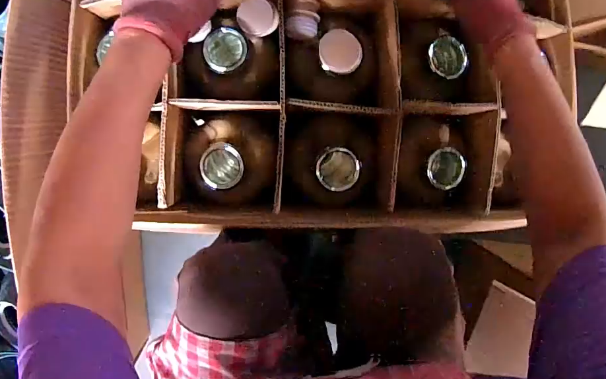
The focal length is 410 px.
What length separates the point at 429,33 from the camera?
46.3 centimetres

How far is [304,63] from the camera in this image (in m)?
0.441

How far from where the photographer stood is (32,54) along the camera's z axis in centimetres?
33.5

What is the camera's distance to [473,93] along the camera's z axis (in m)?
0.485

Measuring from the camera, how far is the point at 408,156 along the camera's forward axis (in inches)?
18.16

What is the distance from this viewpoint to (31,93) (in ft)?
1.133

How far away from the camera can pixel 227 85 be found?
42.3cm
